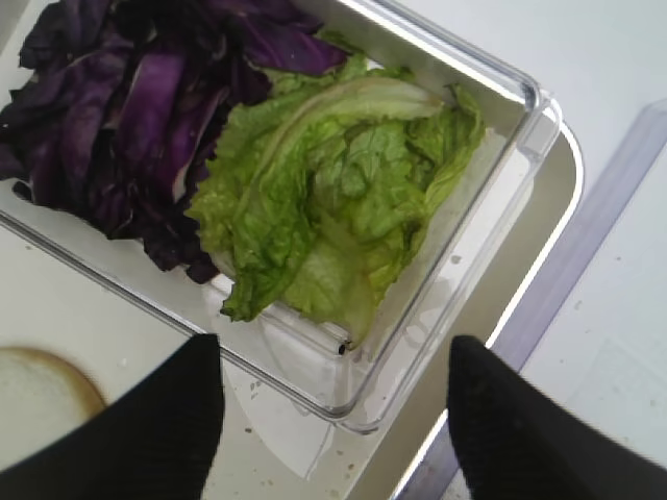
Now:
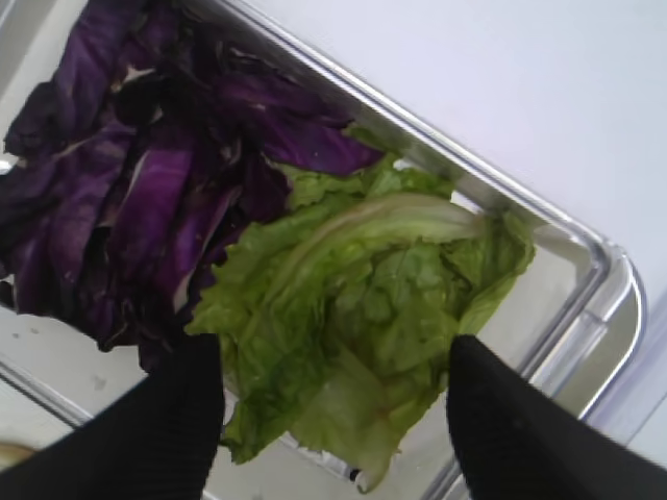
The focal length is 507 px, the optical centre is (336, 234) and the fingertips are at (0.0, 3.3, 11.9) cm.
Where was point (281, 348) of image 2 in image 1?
[270, 221]
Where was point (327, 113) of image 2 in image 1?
[301, 19]
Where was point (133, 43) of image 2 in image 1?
out of view
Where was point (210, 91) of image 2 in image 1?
[197, 1]
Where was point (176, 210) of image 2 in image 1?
[172, 110]
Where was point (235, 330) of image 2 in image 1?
[228, 216]
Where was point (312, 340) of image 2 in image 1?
[297, 209]
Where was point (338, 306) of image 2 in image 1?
[318, 182]
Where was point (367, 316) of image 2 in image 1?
[344, 190]
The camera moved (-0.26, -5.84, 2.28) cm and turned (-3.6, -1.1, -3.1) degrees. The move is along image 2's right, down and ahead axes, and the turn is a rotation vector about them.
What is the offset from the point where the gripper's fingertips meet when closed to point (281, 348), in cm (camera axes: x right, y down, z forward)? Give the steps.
In image 1: (270, 221)
Lens distortion: small
With the camera's turn undone = (270, 221) rotated by (3.6, 1.1, 3.1) degrees = (281, 186)
Disparity in y = 186 - 348 = -162 px
Pixels from centre = 186 - 234 = -48 px
Depth = (focal length · move down - pixels from centre · move ahead) / disparity = (507 · (-5.84) - (-48) · 2.28) / (-162) = (-2960.88 - (-109.44)) / (-162) = -2851.44 / (-162) = 17.6 cm
Right of the camera = (x - centre x) · depth / focal length = (281 - 336) · 17.6 / 507 = -1.9 cm
Down from the camera = (y - centre y) · depth / focal length = (348 - 234) · 17.6 / 507 = 4.0 cm
Offset = (right, down, depth) - fingertips = (-1.9, 4.0, 17.6) - (0.0, 3.3, 11.9) = (-1.9, 0.7, 5.7) cm
Between the fingers? no
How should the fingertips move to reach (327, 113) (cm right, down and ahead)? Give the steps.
In image 1: (301, 19)
Lens distortion: small
With the camera's turn undone = (301, 19) rotated by (3.6, 1.1, 3.1) degrees = (323, -21)
Disparity in y = -21 - 113 = -134 px
Pixels from centre = -21 - 234 = -255 px
Depth = (focal length · move down - pixels from centre · move ahead) / disparity = (507 · (-5.84) - (-255) · 2.28) / (-134) = (-2960.88 - (-581.4)) / (-134) = -2379.48 / (-134) = 17.8 cm
Right of the camera = (x - centre x) · depth / focal length = (327 - 336) · 17.8 / 507 = -0.3 cm
Down from the camera = (y - centre y) · depth / focal length = (113 - 234) · 17.8 / 507 = -4.2 cm
Offset = (right, down, depth) - fingertips = (-0.3, -4.2, 17.8) - (0.0, 3.3, 11.9) = (-0.3, -7.5, 5.9) cm
Between the fingers? no
